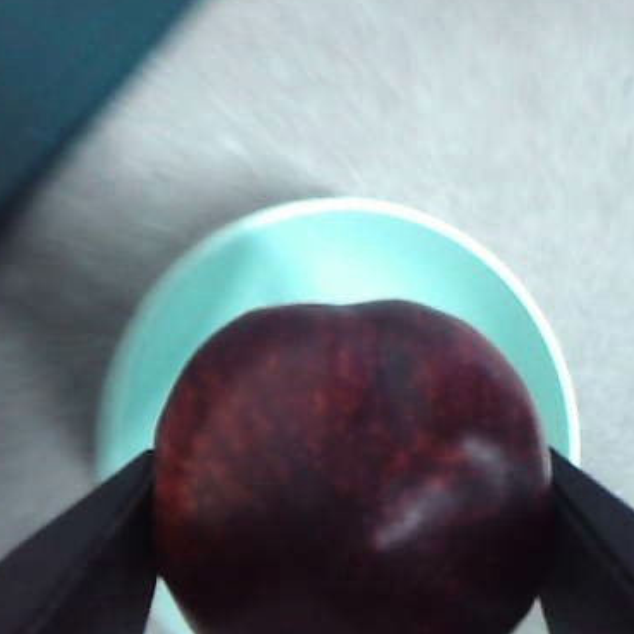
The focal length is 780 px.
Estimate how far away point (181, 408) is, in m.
0.108
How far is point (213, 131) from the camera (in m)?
0.269
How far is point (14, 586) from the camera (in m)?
0.082
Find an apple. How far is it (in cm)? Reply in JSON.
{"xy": [353, 505], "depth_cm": 9.4}
